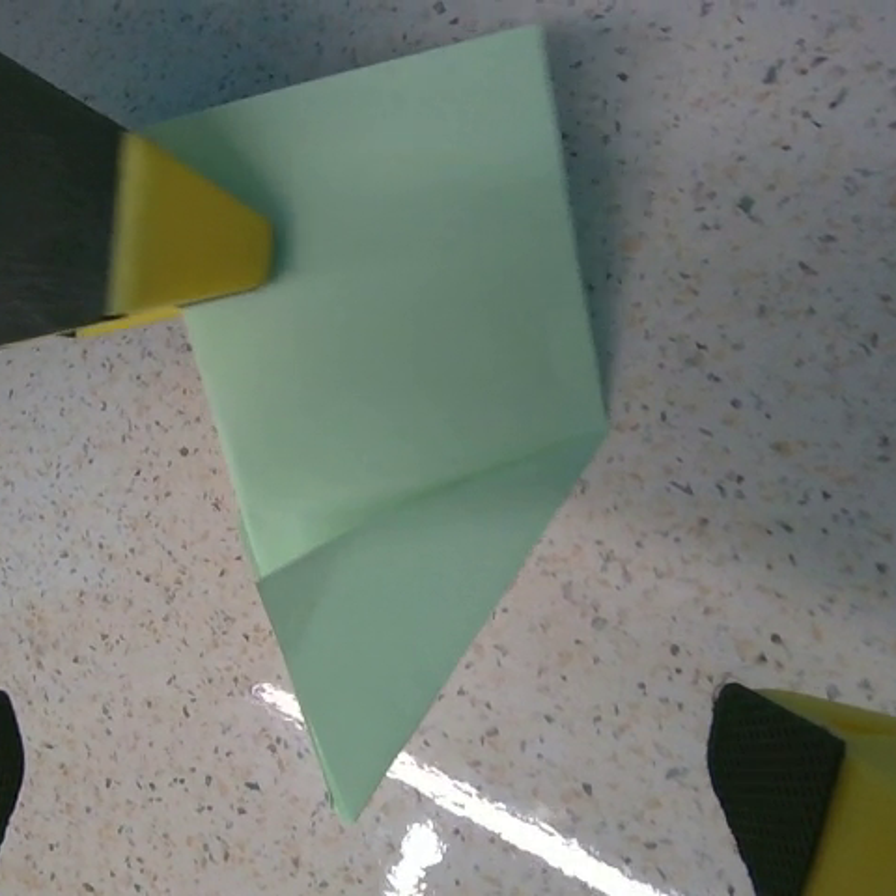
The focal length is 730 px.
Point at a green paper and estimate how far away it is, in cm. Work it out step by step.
Location: (404, 391)
Edges: (228, 460), (599, 394)
Apparent size = √((599 − 228)² + (460 − 394)²) = 377 px
Real size ≈ 9.4 cm
Distance = focal length × real size ÷ apparent size = 730 × 9.4 ÷ 377 = 18.2 cm
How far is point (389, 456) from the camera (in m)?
0.18
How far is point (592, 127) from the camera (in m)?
0.19
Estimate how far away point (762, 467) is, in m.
0.16
